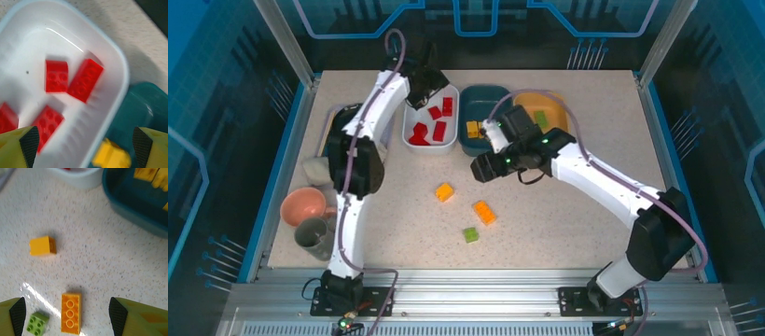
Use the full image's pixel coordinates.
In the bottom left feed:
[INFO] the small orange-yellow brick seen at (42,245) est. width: 3.3 centimeters.
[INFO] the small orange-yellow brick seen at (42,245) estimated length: 4.9 centimeters.
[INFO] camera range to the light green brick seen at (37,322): 24.4 centimeters.
